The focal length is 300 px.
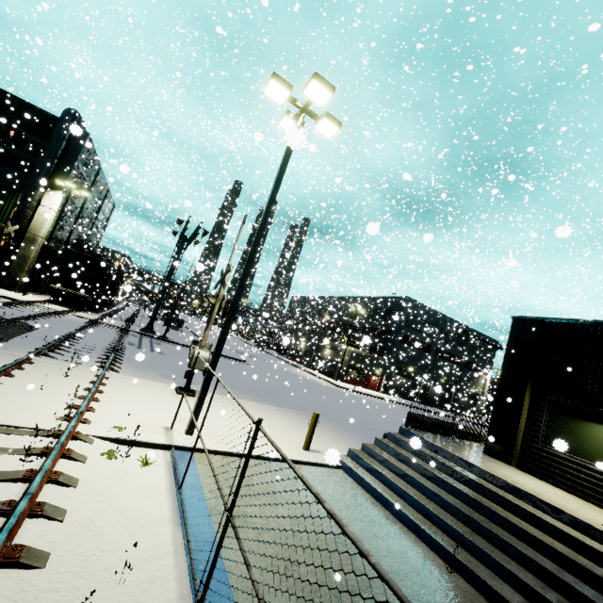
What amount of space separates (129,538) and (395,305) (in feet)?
153

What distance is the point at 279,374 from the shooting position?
1142 inches

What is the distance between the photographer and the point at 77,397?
25.6 feet

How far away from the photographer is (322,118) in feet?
29.7

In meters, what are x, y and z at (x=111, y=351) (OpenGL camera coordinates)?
(-9.26, -2.46, -14.71)

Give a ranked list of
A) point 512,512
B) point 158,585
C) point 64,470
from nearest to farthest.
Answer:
point 158,585, point 64,470, point 512,512

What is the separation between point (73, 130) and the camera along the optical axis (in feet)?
15.5

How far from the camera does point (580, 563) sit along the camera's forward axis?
17.8ft

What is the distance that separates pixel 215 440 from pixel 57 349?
8.65 m

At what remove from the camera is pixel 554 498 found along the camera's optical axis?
734 centimetres

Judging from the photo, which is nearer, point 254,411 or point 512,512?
point 512,512

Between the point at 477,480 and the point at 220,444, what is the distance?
6653mm

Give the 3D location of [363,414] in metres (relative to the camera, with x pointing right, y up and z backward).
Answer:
(4.42, -8.07, -21.61)

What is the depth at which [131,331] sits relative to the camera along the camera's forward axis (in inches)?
955

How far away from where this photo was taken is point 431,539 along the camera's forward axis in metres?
6.26

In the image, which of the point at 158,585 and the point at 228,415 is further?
the point at 228,415

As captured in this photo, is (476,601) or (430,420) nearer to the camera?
(476,601)

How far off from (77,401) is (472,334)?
5576cm

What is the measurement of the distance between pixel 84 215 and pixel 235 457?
128 feet

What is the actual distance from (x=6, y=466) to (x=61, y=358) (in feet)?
25.5

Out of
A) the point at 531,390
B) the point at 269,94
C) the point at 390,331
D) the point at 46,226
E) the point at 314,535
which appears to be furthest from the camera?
the point at 390,331

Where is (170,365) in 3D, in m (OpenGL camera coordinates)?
(-7.40, -3.58, -16.98)

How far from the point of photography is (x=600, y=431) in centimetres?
849
